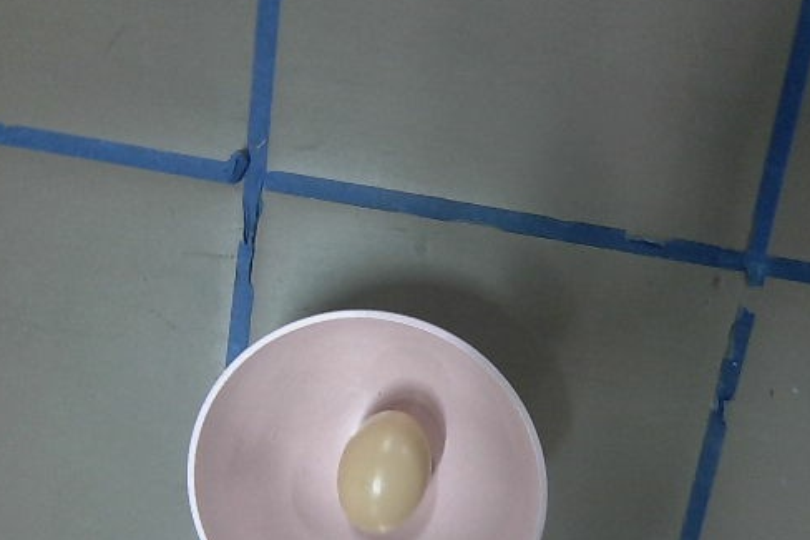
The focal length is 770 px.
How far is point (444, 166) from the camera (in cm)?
35.7
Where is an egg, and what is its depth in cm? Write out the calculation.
Pixel: (384, 466)
Edges: (361, 529), (407, 413)
Span in the image = √((407 − 361)² + (529 − 413)²) = 125 px
Actual span ≈ 5.7 cm
Distance from the camera = focal length × actual span ÷ span in the image = 770 × 5.7 ÷ 125 = 35.1 cm
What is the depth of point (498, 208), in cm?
36.0
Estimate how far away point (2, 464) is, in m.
0.40
